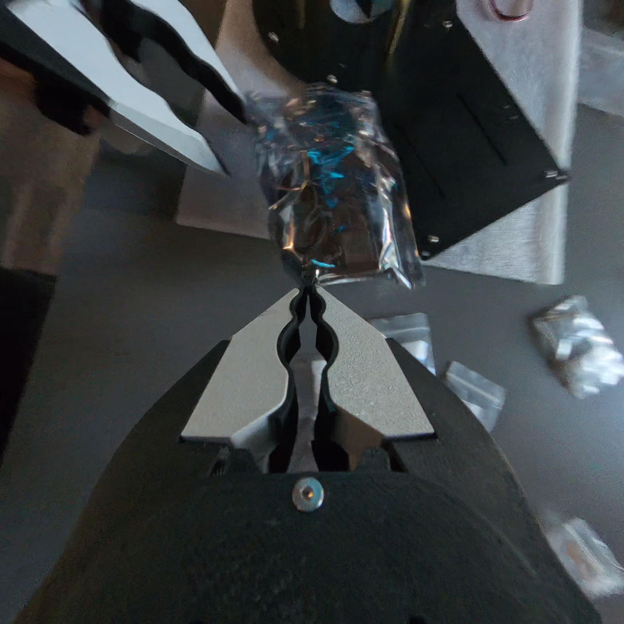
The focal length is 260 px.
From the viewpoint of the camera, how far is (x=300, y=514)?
48 mm

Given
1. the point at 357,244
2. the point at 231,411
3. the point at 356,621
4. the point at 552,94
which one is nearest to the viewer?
the point at 356,621

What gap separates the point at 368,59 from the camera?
0.20 m

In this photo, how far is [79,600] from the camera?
38 mm

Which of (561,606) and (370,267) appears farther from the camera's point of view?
(370,267)

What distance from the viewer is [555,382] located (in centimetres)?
18.7

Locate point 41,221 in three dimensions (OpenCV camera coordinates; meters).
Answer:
(-1.300, -0.437, 1.259)

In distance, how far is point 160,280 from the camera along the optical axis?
0.18 m

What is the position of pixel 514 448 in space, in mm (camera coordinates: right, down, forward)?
(140, 94, 181)

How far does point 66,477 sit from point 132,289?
126mm

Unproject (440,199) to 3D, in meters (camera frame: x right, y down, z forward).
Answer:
(0.093, -0.081, 0.188)

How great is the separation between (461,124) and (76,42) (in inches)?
9.20

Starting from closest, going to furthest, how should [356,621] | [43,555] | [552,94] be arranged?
1. [356,621]
2. [43,555]
3. [552,94]

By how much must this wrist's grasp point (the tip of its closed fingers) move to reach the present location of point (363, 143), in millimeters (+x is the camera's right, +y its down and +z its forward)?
(32, -87, 3)

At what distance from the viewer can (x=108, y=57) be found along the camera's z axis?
131 millimetres

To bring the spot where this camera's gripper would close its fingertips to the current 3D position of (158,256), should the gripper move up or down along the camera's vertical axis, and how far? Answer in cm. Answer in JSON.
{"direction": "up", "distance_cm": 2.7}

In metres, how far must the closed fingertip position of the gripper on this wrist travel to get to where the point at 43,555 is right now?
0.23

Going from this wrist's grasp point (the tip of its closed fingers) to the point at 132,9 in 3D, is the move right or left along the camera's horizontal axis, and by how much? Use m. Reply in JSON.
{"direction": "left", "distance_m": 0.095}

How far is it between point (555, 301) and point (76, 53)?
320 millimetres

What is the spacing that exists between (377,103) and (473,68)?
0.08 meters

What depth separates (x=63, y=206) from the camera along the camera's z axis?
1270 mm

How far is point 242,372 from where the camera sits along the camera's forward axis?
0.269 ft

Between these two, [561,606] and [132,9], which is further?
[132,9]

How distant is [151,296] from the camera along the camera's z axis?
0.600 ft

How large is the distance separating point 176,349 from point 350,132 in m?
0.18

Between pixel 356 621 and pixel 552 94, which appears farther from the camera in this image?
pixel 552 94

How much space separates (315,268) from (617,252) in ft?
0.78
